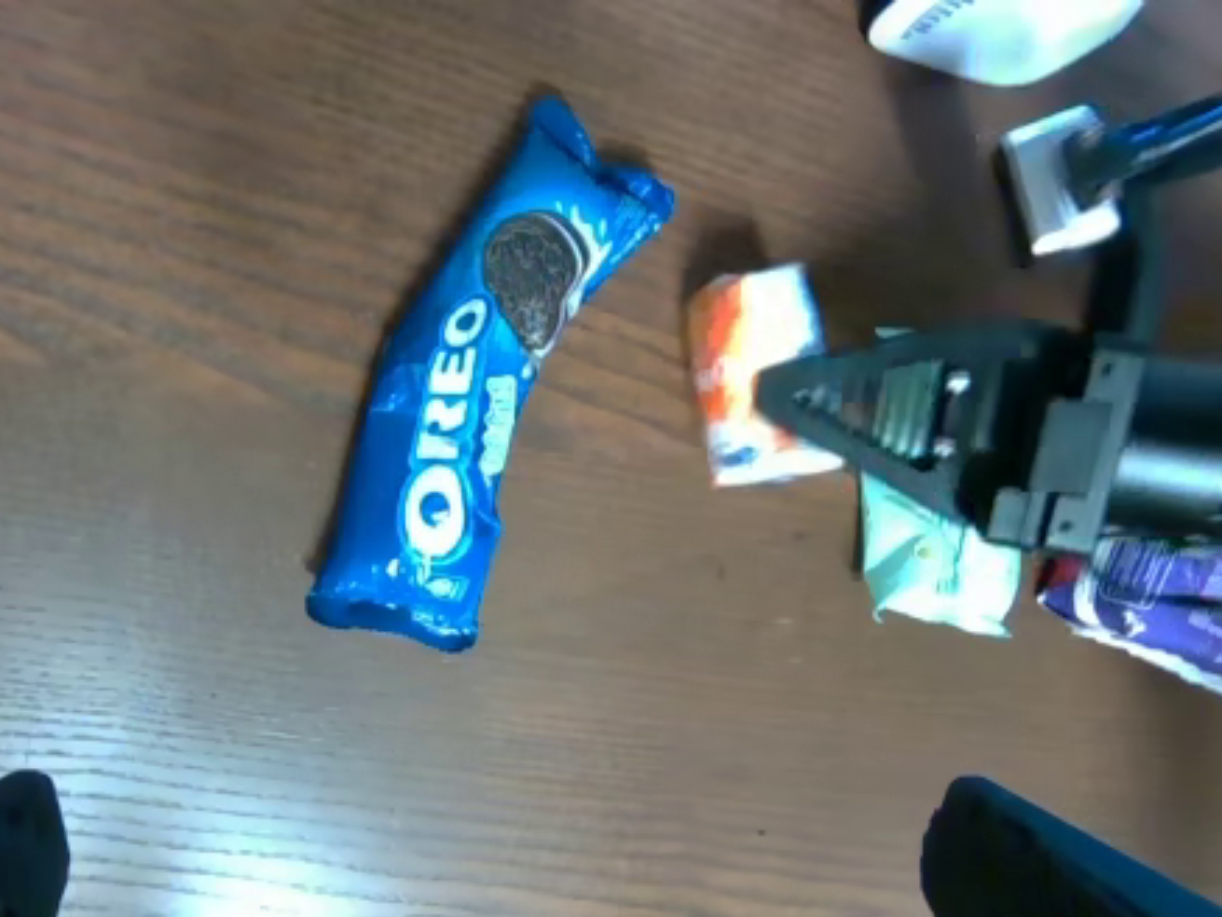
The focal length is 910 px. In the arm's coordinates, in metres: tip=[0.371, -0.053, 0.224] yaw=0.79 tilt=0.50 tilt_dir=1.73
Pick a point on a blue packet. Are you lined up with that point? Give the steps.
Blue packet: pixel (574, 211)
Spot straight below the gripper: (281, 563)
Error right in the image ~ 0.092 m
Error up in the image ~ 0.120 m
Image right, in the arm's axes = (cos(yaw), sin(yaw)) = (cos(0.79), sin(0.79)) = (0.704, 0.710)
Image up, in the arm's axes = (-sin(yaw), cos(yaw)) = (-0.710, 0.704)
Move = error right * image right + error up * image up = 0.092 * (0.704, 0.710) + 0.120 * (-0.710, 0.704) = (-0.020, 0.150) m
New position = tip + move = (0.371, -0.053) + (-0.020, 0.150) = (0.351, 0.097) m
Distance to move = sqrt((-0.020)**2 + 0.150**2) = 0.151 m
Lined up (within 0.02 m)? 0.151 >= 0.02, so no
